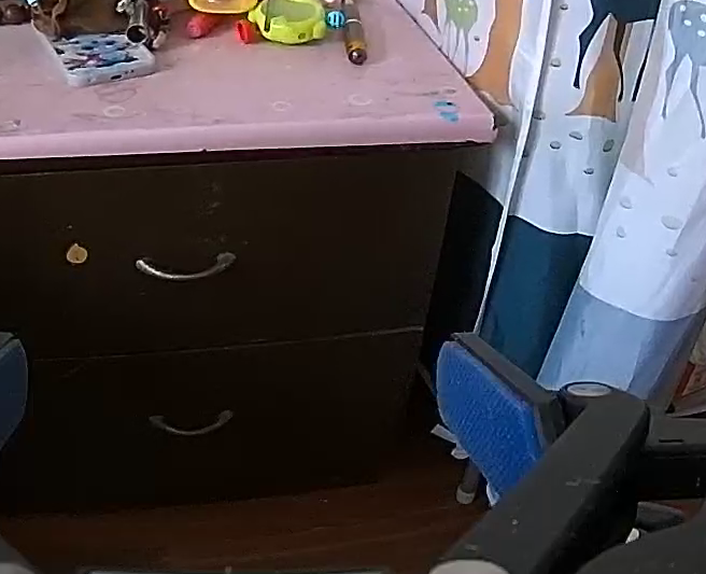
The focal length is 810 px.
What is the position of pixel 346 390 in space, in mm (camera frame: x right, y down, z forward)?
(-5, 99, 772)

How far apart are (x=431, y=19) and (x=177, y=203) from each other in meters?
0.292

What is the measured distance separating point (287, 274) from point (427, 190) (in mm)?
131

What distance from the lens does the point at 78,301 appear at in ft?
2.056

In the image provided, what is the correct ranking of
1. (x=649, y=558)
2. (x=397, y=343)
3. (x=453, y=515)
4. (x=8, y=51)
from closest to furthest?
(x=649, y=558), (x=8, y=51), (x=397, y=343), (x=453, y=515)

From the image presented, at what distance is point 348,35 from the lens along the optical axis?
66.3cm

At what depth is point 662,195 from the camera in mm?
552

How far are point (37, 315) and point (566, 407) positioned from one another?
589 mm

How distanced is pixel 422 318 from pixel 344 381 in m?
0.097

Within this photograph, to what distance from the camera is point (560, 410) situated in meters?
0.115

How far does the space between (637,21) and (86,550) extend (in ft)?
2.361

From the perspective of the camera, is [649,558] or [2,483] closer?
[649,558]

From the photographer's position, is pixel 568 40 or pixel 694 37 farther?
pixel 568 40

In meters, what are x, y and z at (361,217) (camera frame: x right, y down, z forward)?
(0.006, -0.055, 0.636)

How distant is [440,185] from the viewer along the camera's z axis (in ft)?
2.090

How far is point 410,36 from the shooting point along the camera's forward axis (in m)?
0.702

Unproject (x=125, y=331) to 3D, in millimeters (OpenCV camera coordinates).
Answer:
(-188, 39, 659)

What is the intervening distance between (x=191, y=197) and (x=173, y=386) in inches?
8.20

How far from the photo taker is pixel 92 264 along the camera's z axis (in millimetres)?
605

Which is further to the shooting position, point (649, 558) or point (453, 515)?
point (453, 515)

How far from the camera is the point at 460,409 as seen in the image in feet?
0.468

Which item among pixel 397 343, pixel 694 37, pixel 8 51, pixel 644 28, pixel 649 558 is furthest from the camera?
pixel 397 343

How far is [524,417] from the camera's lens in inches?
4.65
